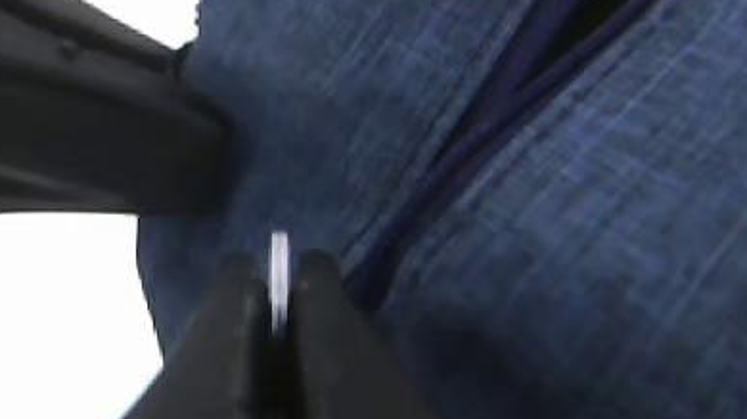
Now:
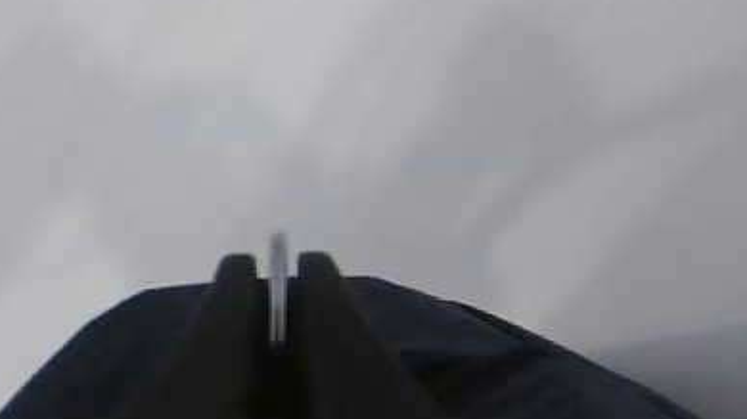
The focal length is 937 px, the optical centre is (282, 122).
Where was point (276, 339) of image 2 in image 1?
on the gripper
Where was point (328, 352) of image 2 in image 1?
on the gripper
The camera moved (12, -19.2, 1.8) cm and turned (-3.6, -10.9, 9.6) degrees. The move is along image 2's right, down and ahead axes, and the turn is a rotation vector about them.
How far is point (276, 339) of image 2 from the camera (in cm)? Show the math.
Match in image 1: it moves with the camera, so can't triangulate
Depth ≈ 10.4 cm
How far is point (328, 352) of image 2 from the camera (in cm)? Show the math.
Match in image 1: it moves with the camera, so can't triangulate
Depth ≈ 9.1 cm
